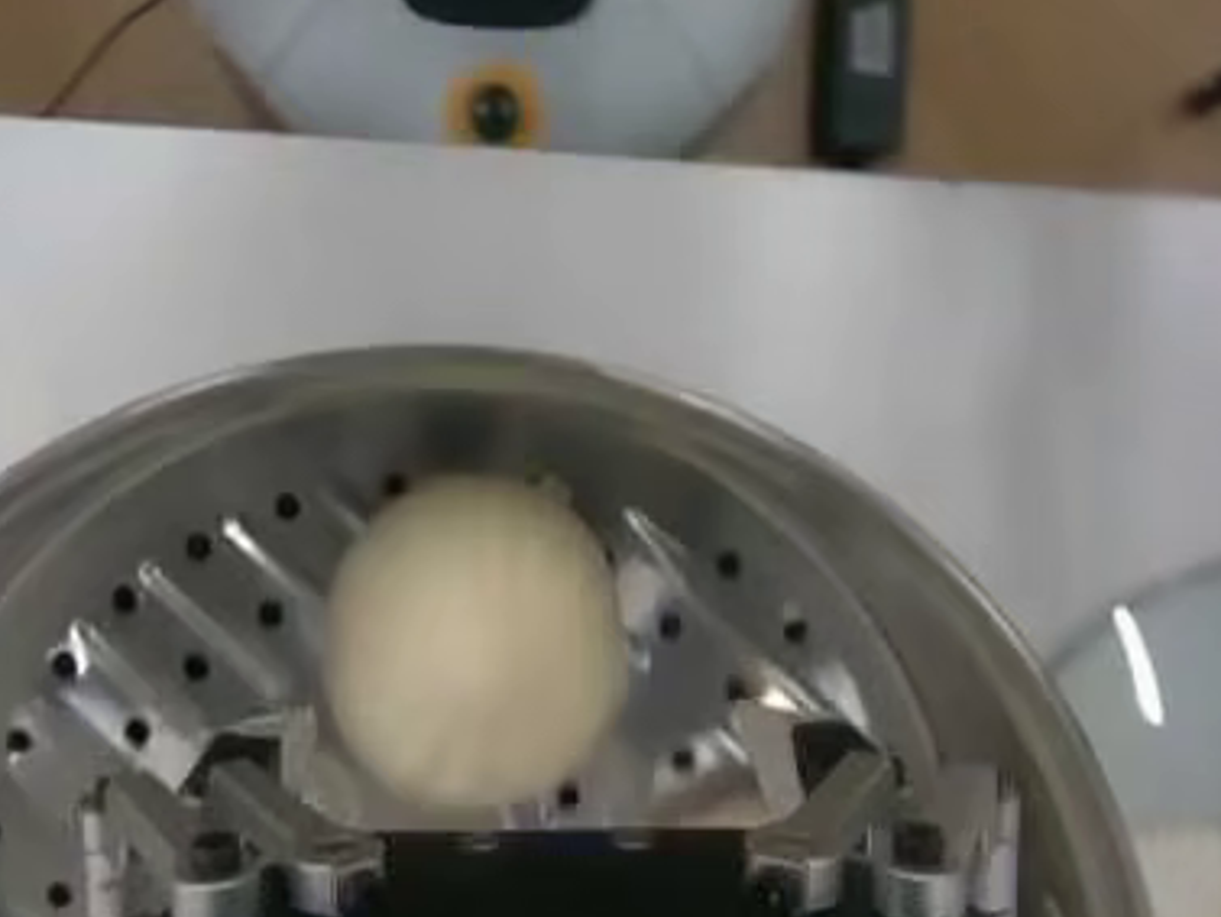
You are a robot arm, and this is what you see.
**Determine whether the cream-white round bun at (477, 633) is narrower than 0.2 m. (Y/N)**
Y

